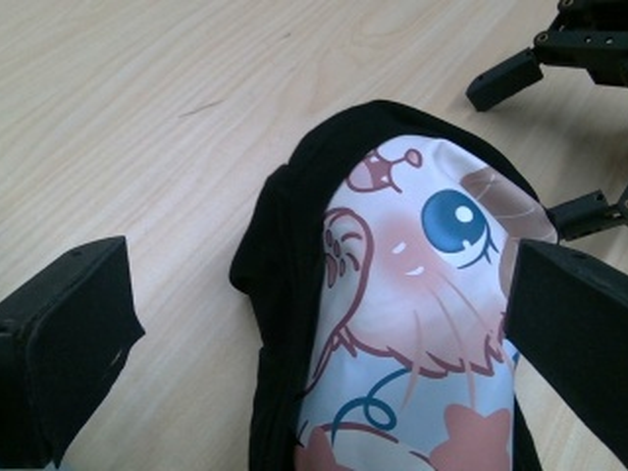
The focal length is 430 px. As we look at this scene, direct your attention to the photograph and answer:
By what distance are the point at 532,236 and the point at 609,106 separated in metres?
0.208

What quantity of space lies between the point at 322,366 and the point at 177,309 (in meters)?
0.099

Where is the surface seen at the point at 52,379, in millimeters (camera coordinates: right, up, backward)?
(-41, -23, -63)

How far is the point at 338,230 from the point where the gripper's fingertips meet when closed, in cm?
2.3

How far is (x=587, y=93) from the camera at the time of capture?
0.992 feet

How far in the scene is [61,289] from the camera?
0.224 ft

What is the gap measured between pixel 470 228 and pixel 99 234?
7.09 inches

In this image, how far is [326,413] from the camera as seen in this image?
0.123 m

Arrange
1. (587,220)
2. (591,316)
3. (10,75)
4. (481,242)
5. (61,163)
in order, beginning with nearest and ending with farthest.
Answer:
1. (591,316)
2. (481,242)
3. (587,220)
4. (61,163)
5. (10,75)

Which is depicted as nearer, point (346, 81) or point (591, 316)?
point (591, 316)

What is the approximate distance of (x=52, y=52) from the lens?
27.8 cm

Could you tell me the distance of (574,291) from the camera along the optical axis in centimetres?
8.0

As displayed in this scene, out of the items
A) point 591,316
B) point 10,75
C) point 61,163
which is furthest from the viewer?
point 10,75

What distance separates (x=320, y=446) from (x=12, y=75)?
29.6 cm

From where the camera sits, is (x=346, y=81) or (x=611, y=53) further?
(x=346, y=81)

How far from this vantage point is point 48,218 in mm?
217

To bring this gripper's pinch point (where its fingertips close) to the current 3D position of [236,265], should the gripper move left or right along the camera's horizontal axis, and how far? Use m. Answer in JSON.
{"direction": "left", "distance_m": 0.034}

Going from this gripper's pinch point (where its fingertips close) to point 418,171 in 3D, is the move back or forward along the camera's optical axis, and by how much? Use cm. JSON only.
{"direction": "forward", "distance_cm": 2.0}

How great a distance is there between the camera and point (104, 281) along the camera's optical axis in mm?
80

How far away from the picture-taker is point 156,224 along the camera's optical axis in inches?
8.72

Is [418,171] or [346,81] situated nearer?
[418,171]

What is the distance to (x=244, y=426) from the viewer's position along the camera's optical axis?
0.587 ft

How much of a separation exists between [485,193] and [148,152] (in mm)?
187

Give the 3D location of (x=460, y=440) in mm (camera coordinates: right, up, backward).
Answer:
(37, -52, -110)

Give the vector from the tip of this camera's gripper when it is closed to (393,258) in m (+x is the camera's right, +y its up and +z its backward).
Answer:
(0.022, 0.001, -0.011)

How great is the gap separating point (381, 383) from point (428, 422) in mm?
15

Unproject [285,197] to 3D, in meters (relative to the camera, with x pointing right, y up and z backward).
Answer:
(-0.010, 0.013, -0.149)
